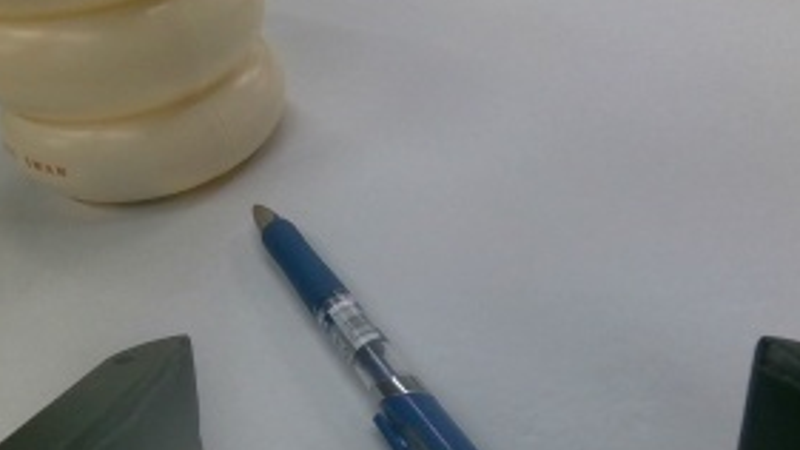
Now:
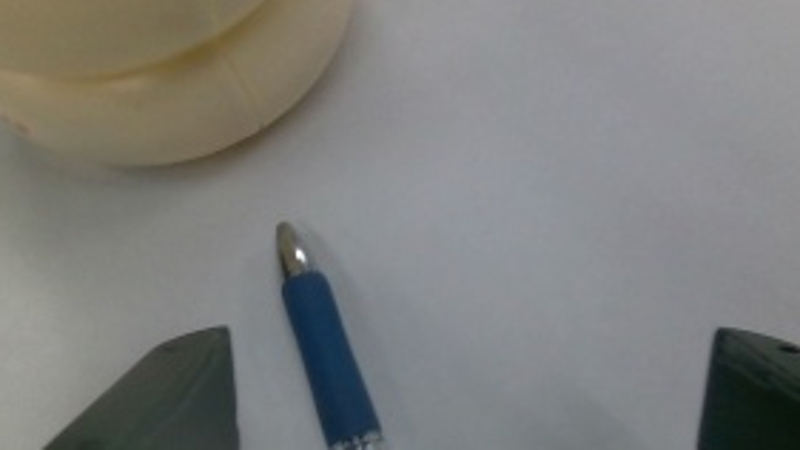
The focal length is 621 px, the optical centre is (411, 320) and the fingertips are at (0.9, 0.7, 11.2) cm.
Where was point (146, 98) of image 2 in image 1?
[145, 136]
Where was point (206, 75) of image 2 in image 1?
[192, 117]
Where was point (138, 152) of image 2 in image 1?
[136, 181]
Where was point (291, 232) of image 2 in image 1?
[266, 209]
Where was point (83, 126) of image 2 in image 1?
[94, 160]
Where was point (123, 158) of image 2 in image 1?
[119, 190]
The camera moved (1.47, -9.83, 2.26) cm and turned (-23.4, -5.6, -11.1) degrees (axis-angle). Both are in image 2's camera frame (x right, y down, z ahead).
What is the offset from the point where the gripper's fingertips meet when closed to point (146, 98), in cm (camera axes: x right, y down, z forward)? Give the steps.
Same point in image 1: (145, 136)
Lens distortion: small
Corrected for the turn = (145, 136) rotated by (23.4, 5.6, 11.1) degrees = (232, -242)
Parallax in y = -242 - 98 = -340 px
Pixels from centre = -242 - 320 = -562 px
Depth = (focal length * move down - pixels from centre * move ahead) / parallax = (621 * (-9.83) - (-562) * 2.26) / (-340) = (-6104.43 - (-1270.12)) / (-340) = -4834.31 / (-340) = 14.2 cm
Right of the camera = (x - centre x) * depth / focal length = (146 - 411) * 14.2 / 621 = -6.1 cm
Down from the camera = (y - centre y) * depth / focal length = (98 - 320) * 14.2 / 621 = -5.1 cm
Offset = (right, down, depth) - fingertips = (-6.1, -5.1, 14.2) - (0.9, 0.7, 11.2) = (-7.0, -5.8, 3.0) cm
Between the fingers? no
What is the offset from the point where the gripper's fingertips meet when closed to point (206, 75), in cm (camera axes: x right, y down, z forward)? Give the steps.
Same point in image 1: (192, 117)
Lens distortion: small
Corrected for the turn = (192, 117) rotated by (23.4, 5.6, 11.1) degrees = (290, -263)
Parallax in y = -263 - 75 = -338 px
Pixels from centre = -263 - 320 = -583 px
Depth = (focal length * move down - pixels from centre * move ahead) / parallax = (621 * (-9.83) - (-583) * 2.26) / (-338) = (-6104.43 - (-1317.58)) / (-338) = -4786.85 / (-338) = 14.2 cm
Right of the camera = (x - centre x) * depth / focal length = (206 - 411) * 14.2 / 621 = -4.7 cm
Down from the camera = (y - centre y) * depth / focal length = (75 - 320) * 14.2 / 621 = -5.6 cm
Offset = (right, down, depth) - fingertips = (-4.7, -5.6, 14.2) - (0.9, 0.7, 11.2) = (-5.6, -6.3, 3.0) cm
Between the fingers? no
